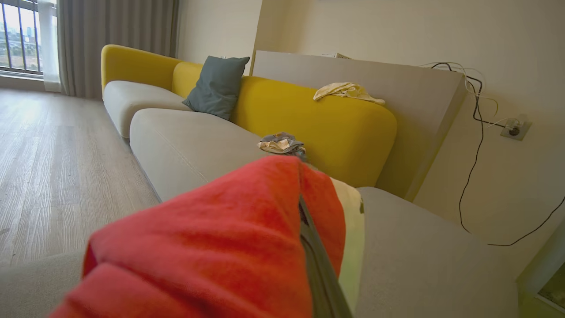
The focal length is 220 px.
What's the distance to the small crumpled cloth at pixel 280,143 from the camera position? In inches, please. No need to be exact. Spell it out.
Thirty-six inches.
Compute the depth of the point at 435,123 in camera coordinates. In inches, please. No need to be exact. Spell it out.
Thirty-seven inches.
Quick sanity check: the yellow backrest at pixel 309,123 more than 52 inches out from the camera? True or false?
False.
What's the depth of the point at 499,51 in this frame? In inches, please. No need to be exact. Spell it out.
Thirty-seven inches.
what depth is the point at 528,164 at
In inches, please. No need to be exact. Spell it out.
Thirty-five inches.
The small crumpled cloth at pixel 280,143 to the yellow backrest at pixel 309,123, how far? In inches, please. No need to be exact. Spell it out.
Eight inches.
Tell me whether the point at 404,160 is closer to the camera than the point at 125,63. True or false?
True.
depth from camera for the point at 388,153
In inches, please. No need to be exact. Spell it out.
Thirty-nine inches.
